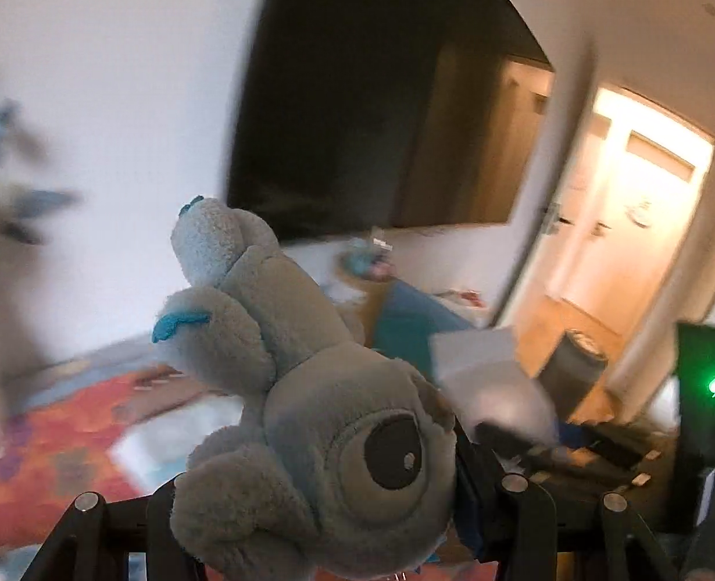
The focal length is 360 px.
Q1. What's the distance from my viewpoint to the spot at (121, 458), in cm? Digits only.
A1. 23.2

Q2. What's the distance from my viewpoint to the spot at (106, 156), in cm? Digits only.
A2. 29.8

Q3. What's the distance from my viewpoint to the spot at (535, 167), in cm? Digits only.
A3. 130.7

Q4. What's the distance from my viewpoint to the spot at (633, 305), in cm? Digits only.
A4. 308.4

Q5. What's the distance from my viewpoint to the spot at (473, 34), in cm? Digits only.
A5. 48.8

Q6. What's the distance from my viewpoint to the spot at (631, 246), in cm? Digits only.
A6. 298.8

